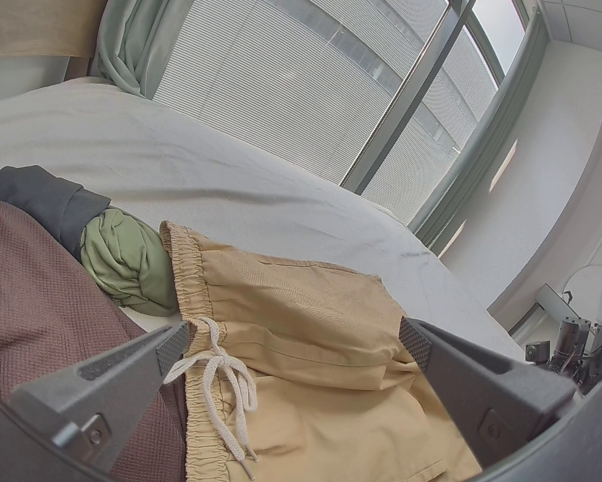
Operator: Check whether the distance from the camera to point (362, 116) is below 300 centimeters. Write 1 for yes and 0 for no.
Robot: 1
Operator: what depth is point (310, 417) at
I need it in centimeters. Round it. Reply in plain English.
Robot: Point (310, 417) has a depth from the camera of 20 centimeters.
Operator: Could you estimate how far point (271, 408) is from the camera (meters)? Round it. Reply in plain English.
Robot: Relative to the camera, point (271, 408) sits at a depth of 0.19 meters.
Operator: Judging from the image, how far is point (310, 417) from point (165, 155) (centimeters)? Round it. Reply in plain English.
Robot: The segment joining point (310, 417) and point (165, 155) has a length of 54 centimeters.
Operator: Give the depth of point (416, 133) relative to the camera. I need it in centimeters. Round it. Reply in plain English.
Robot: The camera is separated from point (416, 133) by 135 centimeters.
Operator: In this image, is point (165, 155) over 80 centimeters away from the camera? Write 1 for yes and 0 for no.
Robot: 0
